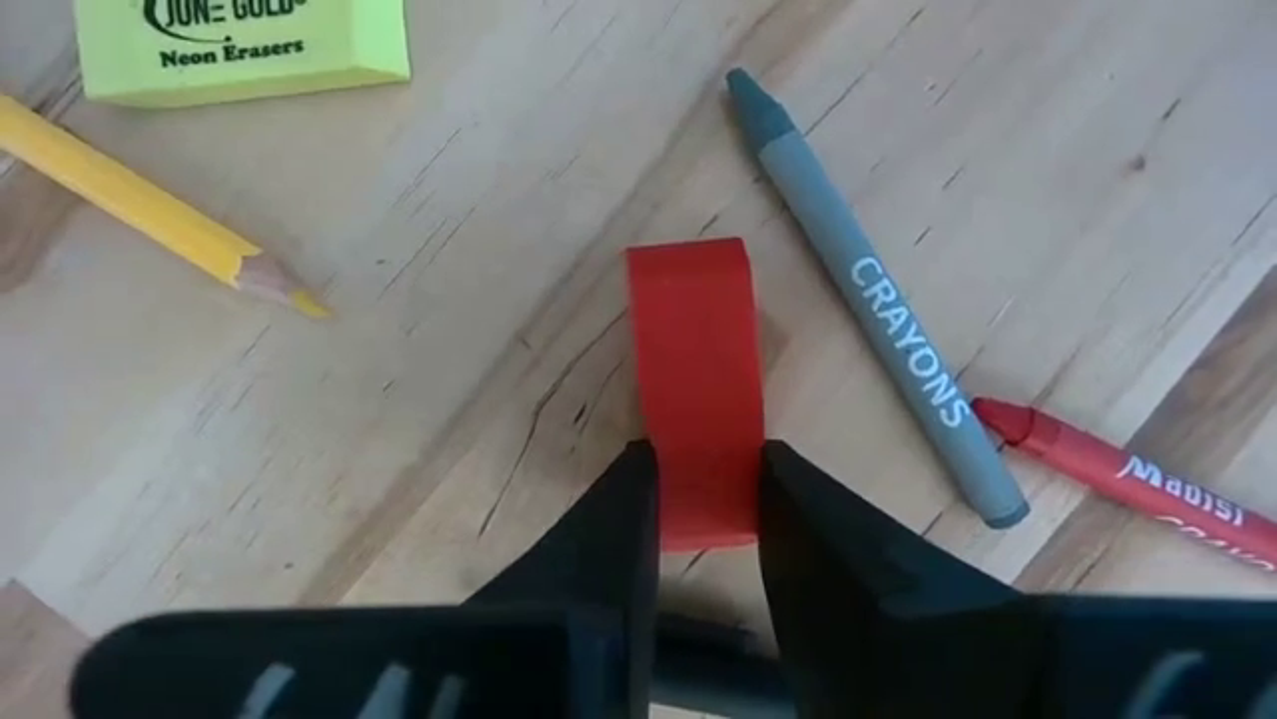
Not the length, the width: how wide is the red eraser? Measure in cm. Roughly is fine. A grasp on the red eraser requires a jaw opening of about 2 cm.
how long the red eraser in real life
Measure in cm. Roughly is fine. Tip to tip, the red eraser measures about 5 cm.
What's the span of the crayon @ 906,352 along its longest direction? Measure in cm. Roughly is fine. The span of the crayon @ 906,352 along its longest direction is 8 cm.
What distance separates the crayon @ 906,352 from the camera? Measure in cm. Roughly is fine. The range from the camera to the crayon @ 906,352 is 10 cm.
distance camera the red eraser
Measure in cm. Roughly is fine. Measured from the camera, the red eraser is 10 cm away.
